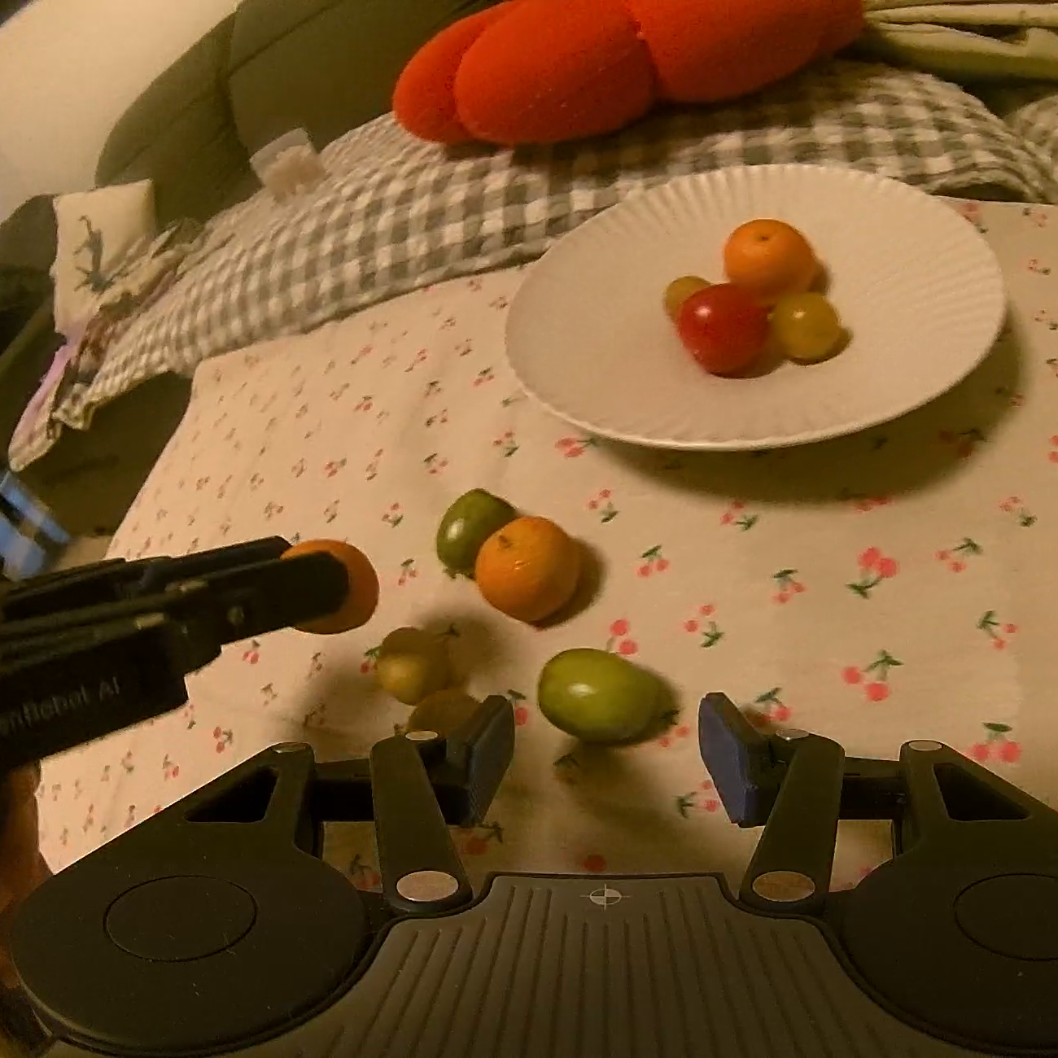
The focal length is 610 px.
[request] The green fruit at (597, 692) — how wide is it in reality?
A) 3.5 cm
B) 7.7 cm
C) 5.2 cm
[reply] A) 3.5 cm
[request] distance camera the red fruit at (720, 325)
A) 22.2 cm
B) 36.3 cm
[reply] A) 22.2 cm
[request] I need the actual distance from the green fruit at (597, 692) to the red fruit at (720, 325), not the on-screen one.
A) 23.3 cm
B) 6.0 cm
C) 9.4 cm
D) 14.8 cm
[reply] D) 14.8 cm
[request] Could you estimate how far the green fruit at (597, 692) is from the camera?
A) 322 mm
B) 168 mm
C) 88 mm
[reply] B) 168 mm
